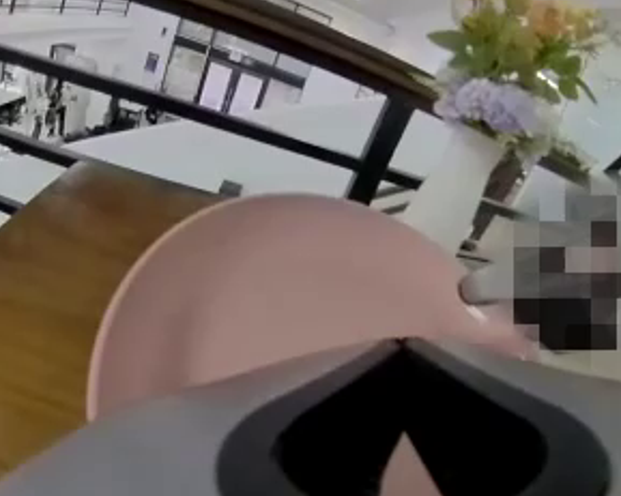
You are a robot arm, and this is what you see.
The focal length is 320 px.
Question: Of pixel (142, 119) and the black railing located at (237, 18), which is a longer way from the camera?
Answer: Pixel (142, 119)

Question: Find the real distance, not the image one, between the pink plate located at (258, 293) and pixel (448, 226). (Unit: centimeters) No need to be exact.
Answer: 29 cm

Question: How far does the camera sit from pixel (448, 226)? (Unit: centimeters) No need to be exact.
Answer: 38 cm

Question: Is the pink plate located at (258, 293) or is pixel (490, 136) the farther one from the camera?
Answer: Pixel (490, 136)

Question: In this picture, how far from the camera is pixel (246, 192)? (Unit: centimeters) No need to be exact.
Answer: 234 cm

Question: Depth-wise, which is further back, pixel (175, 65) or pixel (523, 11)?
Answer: Pixel (175, 65)

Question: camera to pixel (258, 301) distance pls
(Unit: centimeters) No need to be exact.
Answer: 17 cm

